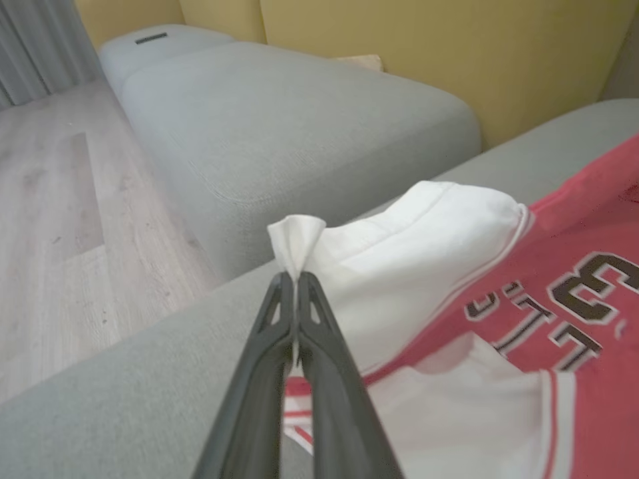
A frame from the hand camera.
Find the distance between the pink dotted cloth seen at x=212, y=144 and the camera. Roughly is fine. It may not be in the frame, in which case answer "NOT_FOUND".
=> NOT_FOUND
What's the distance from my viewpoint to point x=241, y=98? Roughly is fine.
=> Approximately 713 mm.
